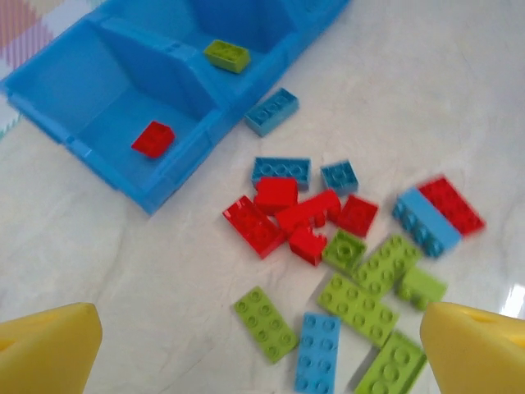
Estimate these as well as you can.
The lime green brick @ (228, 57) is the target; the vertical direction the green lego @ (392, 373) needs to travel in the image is up.
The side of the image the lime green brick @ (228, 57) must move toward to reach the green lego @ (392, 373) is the right.
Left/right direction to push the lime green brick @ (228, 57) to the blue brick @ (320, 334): right.
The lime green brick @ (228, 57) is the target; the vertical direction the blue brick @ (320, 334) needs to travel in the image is up.
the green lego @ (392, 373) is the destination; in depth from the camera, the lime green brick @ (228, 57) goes closer
